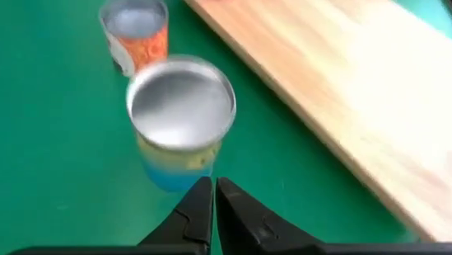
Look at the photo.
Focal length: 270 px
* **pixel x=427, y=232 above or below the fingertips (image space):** below
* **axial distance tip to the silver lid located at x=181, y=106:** 69 mm
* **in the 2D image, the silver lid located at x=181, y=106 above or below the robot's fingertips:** above
